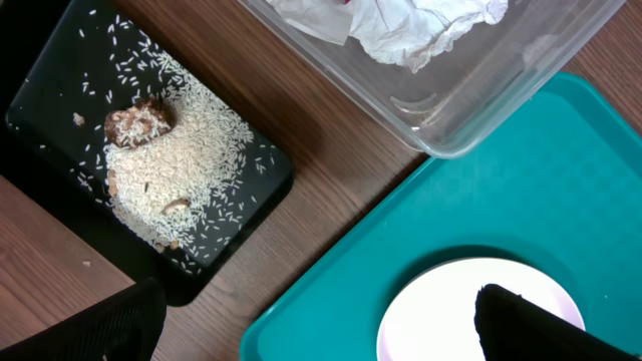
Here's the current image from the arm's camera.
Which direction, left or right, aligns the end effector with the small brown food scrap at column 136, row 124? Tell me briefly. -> Easy: left.
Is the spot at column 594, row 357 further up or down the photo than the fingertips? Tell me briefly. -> In the photo, the spot at column 594, row 357 appears further down.
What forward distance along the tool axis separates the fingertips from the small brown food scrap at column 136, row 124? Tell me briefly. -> Approximately 0.206 m.
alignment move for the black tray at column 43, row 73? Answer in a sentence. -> I'd say 0.266 m to the left and 0.029 m up.
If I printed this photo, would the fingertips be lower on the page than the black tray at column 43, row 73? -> Yes.
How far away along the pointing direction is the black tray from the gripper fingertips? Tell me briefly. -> Roughly 0.251 m.
